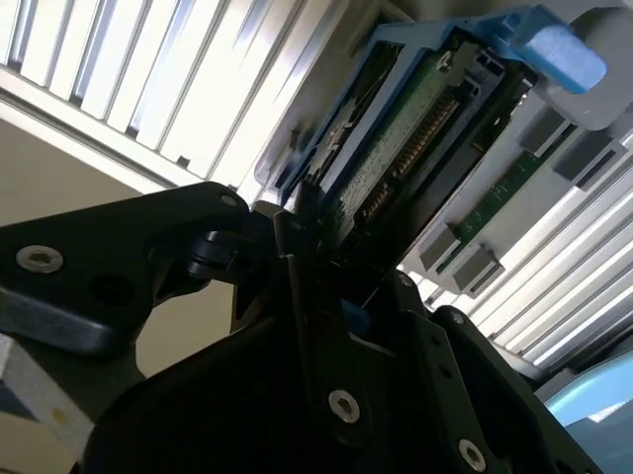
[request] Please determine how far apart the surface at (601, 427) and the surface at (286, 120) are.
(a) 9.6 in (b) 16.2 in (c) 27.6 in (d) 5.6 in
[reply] (b)
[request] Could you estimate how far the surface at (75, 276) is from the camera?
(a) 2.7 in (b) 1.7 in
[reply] (a)
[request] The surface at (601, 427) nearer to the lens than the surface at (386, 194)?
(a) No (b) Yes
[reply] (a)
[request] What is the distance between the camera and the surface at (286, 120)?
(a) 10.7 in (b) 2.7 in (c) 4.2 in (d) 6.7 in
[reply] (a)
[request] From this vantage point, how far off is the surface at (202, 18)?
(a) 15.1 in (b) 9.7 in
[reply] (b)
